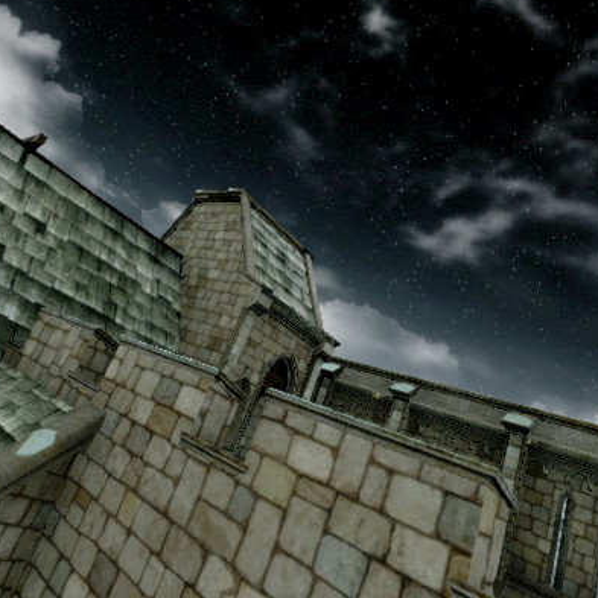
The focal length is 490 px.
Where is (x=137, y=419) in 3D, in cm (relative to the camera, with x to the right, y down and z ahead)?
(-223, 161, 666)

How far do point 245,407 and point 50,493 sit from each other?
792 centimetres

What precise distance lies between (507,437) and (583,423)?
6.68 ft

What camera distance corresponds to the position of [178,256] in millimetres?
16452

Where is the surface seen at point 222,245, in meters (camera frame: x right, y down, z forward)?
(-2.57, -1.79, 15.76)

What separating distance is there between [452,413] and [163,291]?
10.5 m

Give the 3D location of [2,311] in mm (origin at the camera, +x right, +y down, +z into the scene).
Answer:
(-6449, 281, 9854)

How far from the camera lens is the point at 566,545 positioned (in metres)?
15.3

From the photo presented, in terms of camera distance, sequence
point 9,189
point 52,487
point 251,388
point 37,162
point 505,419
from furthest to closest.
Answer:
point 505,419
point 251,388
point 37,162
point 9,189
point 52,487

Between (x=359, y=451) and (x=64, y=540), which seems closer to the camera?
(x=359, y=451)

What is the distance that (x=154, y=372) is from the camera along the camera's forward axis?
22.6 ft

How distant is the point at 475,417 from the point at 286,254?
812 cm

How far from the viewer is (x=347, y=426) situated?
199 inches

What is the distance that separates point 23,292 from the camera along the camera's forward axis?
1047 cm

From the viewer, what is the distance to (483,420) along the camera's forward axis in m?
17.5

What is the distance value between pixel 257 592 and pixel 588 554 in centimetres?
1337

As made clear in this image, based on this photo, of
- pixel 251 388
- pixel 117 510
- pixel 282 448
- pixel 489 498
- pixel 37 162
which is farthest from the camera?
pixel 251 388

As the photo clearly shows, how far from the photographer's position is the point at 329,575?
15.1 feet

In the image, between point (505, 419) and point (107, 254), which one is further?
point (505, 419)

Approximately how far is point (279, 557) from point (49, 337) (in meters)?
6.31

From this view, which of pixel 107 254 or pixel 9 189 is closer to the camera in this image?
pixel 9 189

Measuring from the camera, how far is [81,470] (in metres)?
6.81

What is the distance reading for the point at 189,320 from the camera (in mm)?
15056
